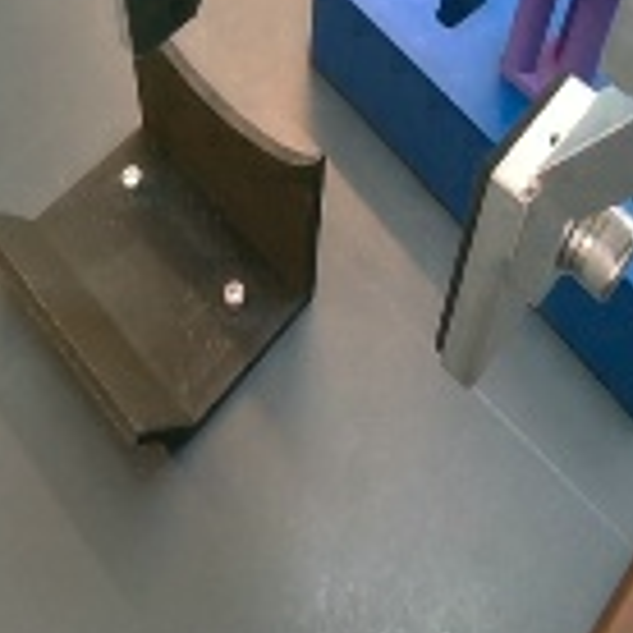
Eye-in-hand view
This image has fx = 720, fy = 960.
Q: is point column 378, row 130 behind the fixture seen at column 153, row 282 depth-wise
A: Yep
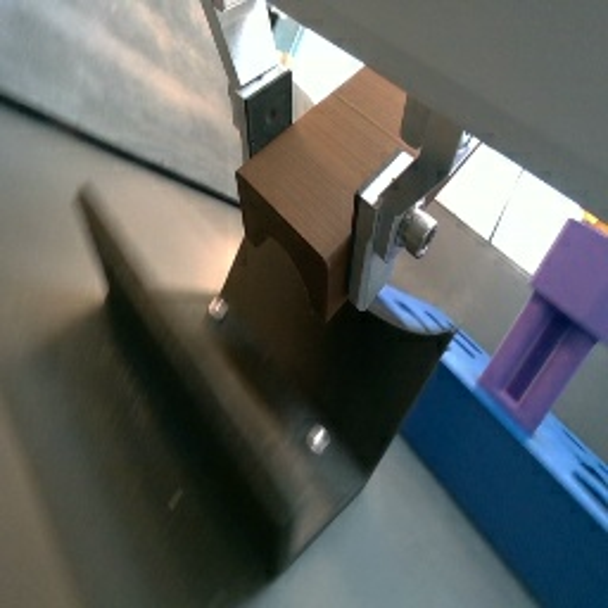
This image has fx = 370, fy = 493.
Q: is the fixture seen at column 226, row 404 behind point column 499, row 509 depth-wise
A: Nope
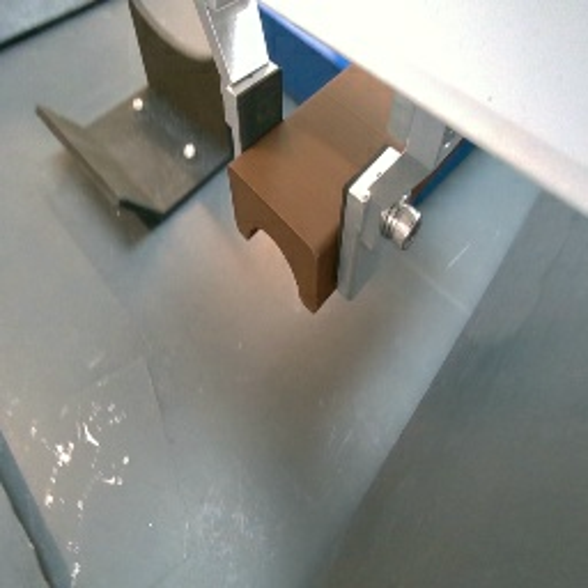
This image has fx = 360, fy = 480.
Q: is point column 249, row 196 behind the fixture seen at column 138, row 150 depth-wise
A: Nope
